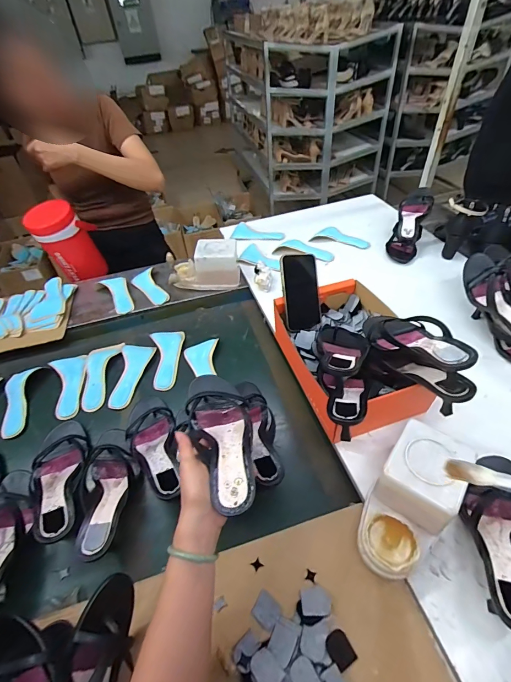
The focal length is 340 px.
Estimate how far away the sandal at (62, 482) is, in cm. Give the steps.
Edges: (68, 421), (42, 543)
Actual size across the line of sight ~ 21.6 cm
Size in the image = sqrt((68 - 42)**2 + (543 - 421)**2) = 125 px
Depth = focal length * actual size / size in the image = 340 * 21.6 / 125 = 58.8 cm
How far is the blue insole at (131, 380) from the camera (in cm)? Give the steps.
Edges: (141, 346), (110, 409)
Actual size across the line of sight ~ 15.9 cm
Size in the image = sqrt((141 - 110)**2 + (409 - 346)**2) = 70 px
Depth = focal length * actual size / size in the image = 340 * 15.9 / 70 = 77.2 cm
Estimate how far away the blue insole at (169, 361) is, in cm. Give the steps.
Edges: (166, 332), (168, 390)
Actual size across the line of sight ~ 13.7 cm
Size in the image = sqrt((168 - 166)**2 + (390 - 332)**2) = 58 px
Depth = focal length * actual size / size in the image = 340 * 13.7 / 58 = 80.3 cm
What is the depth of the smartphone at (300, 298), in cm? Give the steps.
Edges: (296, 254), (304, 331)
Actual size across the line of sight ~ 16.1 cm
Size in the image = sqrt((304 - 296)**2 + (331 - 254)**2) = 77 px
Depth = focal length * actual size / size in the image = 340 * 16.1 / 77 = 71.1 cm
